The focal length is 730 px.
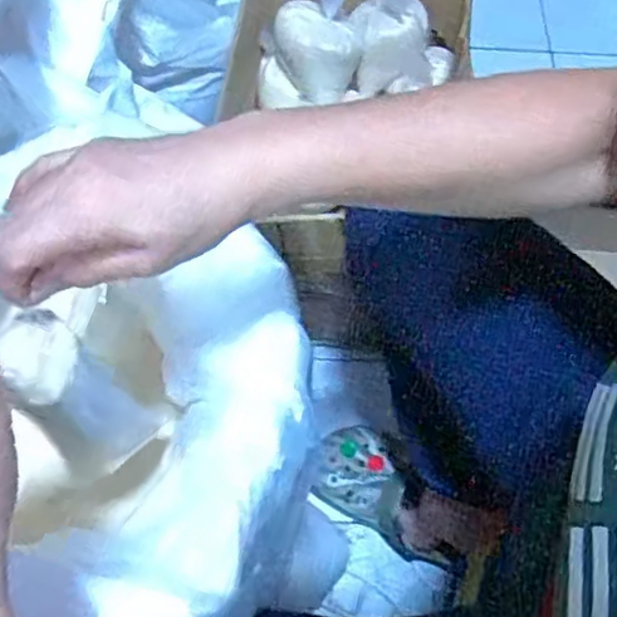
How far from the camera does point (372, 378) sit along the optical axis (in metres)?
0.515

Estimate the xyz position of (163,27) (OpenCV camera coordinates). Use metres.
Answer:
(-0.173, -0.336, 0.849)

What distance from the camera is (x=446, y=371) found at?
0.529m

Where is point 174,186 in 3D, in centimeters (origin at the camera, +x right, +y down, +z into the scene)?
(-6.0, -5.5, 33.0)

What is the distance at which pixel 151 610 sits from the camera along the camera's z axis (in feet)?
1.355

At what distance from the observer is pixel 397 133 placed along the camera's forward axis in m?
0.345

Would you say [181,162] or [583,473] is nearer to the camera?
[583,473]

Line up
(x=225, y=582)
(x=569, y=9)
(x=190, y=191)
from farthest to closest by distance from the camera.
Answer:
(x=569, y=9), (x=225, y=582), (x=190, y=191)

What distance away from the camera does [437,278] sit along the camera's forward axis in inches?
21.65

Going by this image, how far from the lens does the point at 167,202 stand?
1.088ft

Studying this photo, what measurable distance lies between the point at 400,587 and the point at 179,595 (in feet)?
0.408

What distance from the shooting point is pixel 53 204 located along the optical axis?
0.321 metres

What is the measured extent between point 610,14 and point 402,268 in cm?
108.2

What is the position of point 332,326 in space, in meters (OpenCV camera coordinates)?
(0.018, 0.011, 0.530)

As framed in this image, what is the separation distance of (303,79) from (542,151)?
69.1 cm

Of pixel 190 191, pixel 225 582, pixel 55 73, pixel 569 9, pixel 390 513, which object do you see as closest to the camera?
pixel 190 191

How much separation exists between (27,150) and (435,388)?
0.333 metres

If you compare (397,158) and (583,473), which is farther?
(397,158)

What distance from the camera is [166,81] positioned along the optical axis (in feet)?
2.964

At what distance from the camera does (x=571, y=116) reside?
34.2 cm

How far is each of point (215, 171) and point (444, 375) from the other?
0.860ft

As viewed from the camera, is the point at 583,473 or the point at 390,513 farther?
the point at 390,513

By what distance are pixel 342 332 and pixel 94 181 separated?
0.816 feet
